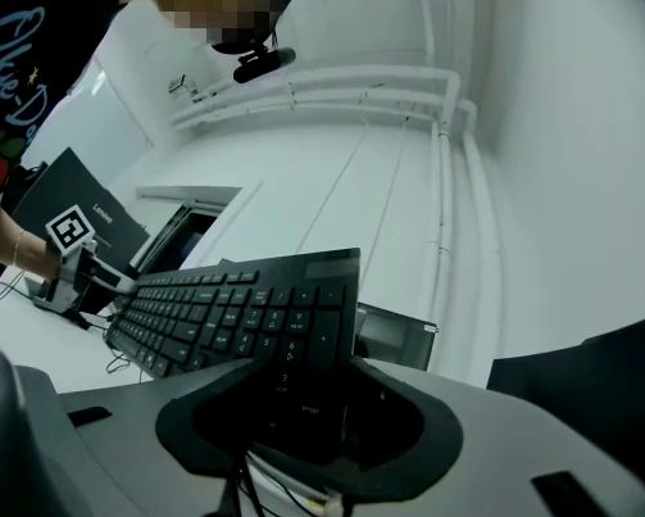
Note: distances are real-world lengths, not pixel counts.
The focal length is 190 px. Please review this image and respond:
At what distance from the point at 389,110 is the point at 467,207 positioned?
1.038 meters

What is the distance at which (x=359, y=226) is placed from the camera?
85.0 centimetres

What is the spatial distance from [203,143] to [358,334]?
279.2cm

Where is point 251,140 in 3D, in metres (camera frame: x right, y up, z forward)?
(-0.666, 1.152, 1.645)

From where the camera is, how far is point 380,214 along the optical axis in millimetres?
871

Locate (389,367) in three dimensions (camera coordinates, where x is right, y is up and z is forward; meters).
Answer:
(0.035, -0.055, 0.089)

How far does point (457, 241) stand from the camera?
711 millimetres

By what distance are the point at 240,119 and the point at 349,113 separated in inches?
54.79

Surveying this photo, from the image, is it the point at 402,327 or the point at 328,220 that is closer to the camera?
the point at 402,327

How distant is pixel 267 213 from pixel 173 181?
4.589ft

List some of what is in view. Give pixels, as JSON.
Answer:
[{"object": "keyboard", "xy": [234, 303]}]

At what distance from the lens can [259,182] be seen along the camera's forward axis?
1149 millimetres

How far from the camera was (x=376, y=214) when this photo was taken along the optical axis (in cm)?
87.6

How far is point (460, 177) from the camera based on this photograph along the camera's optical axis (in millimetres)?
936

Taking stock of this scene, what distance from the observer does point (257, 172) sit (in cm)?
126.3

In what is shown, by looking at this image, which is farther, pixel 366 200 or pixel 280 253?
pixel 366 200

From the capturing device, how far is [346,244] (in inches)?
31.80

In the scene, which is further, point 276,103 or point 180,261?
point 276,103
